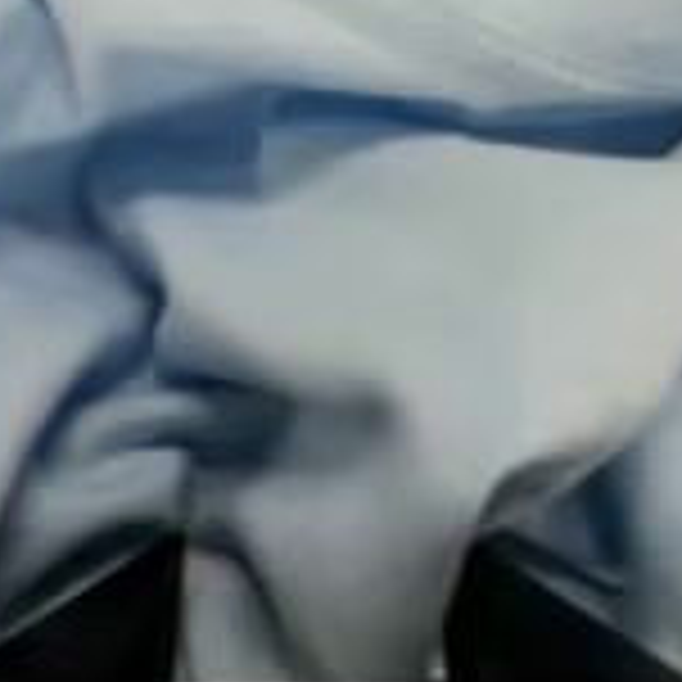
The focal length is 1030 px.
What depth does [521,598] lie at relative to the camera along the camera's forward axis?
0.16 metres

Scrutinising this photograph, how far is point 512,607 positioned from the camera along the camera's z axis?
160 mm

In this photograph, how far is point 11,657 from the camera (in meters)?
0.13

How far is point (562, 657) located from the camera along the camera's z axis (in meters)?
0.14

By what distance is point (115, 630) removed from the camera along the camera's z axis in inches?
5.82

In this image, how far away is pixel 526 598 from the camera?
0.16 metres

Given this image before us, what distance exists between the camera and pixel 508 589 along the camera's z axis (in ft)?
0.55
